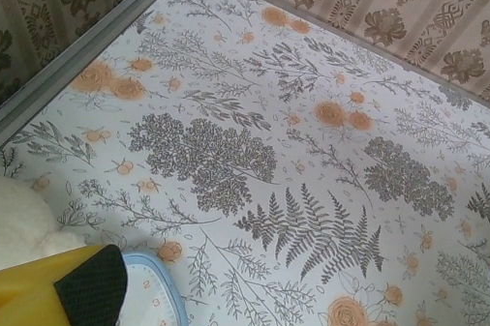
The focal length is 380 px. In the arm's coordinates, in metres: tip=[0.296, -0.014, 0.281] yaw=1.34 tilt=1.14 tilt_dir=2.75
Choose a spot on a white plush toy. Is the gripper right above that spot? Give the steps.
White plush toy: pixel (24, 233)
Going straight down, the gripper lands: below the image
Offset right in the image ≈ -0.129 m
Offset up in the image ≈ 0.063 m
Image right, in the arm's axes = (cos(yaw), sin(yaw)) = (cos(1.34), sin(1.34)) = (0.229, 0.973)
Image up, in the arm's axes = (-sin(yaw), cos(yaw)) = (-0.973, 0.229)
Move = offset right × image right + offset up × image up = -0.129 × (0.229, 0.973) + 0.063 × (-0.973, 0.229) = (-0.091, -0.111) m
Target = tip + move = (0.296, -0.014) + (-0.091, -0.111) = (0.205, -0.125) m
Distance to move = √((-0.091)² + (-0.111)²) = 0.144 m
Lined up (within 0.02 m)? 0.144 ≥ 0.02, so no
